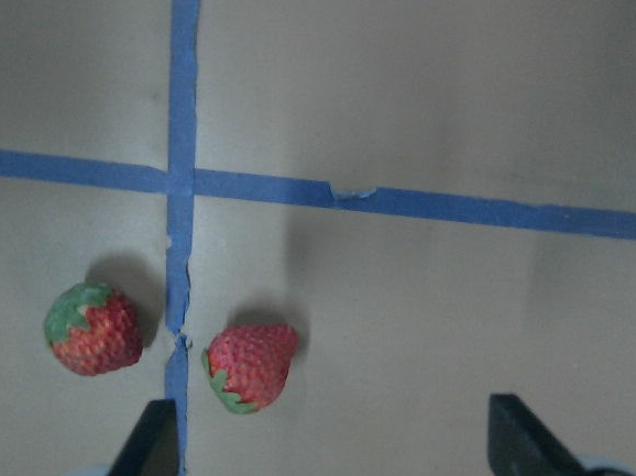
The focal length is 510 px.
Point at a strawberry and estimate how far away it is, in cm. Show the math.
Location: (92, 333)
Endpoints: (80, 283), (102, 372)
Apparent size = sqrt((102 - 80)^2 + (372 - 283)^2) = 92 px
Physical size ≈ 3.2 cm
Depth = focal length * physical size / apparent size = 510 * 3.2 / 92 = 17.7 cm
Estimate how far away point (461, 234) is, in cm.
18.3
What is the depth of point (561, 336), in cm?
19.2
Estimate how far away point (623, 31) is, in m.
0.158
